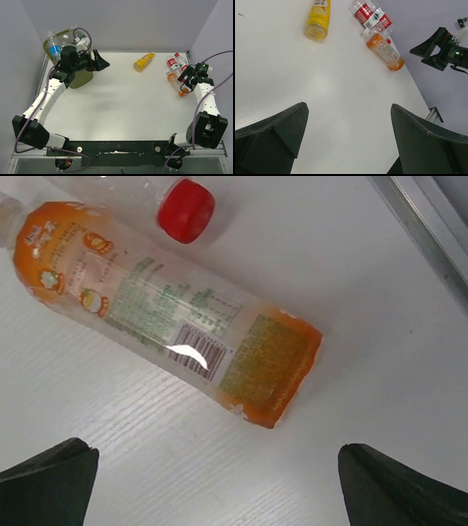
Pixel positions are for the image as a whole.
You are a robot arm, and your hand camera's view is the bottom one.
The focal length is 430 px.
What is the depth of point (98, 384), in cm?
30.2
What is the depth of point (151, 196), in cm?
27.5
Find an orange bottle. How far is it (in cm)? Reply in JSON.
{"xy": [163, 310], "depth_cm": 22.6}
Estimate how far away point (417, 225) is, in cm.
26.3
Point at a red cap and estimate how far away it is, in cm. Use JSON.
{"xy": [187, 209], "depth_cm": 23.6}
